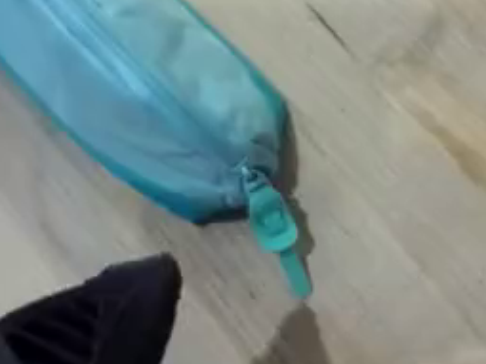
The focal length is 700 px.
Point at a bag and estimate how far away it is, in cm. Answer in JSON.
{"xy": [111, 52], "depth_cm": 26.3}
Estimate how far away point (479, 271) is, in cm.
32.0
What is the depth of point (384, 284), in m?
0.32
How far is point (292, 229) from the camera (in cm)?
30.9
